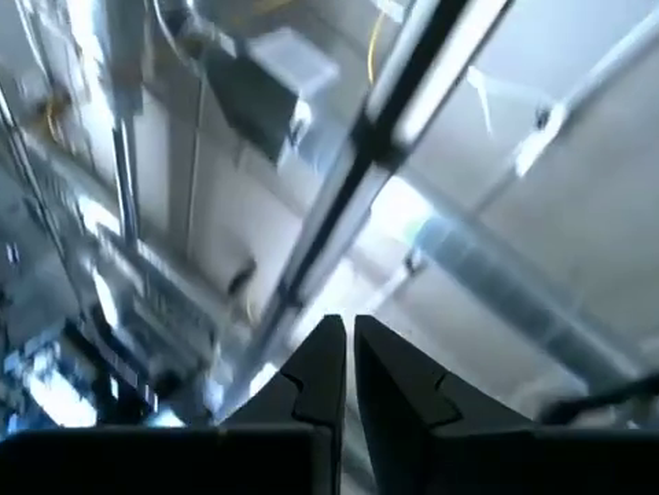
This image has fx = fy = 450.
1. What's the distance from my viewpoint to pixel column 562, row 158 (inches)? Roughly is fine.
Its depth is about 44 inches.
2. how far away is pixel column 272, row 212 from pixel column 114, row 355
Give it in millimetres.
My estimate is 2287 millimetres.
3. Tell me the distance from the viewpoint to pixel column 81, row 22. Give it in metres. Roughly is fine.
About 1.72 metres.
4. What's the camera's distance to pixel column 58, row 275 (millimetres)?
Maybe 3290 millimetres.
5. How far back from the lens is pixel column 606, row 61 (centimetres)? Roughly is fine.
Depth: 96 centimetres.
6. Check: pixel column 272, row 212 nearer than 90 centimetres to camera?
no
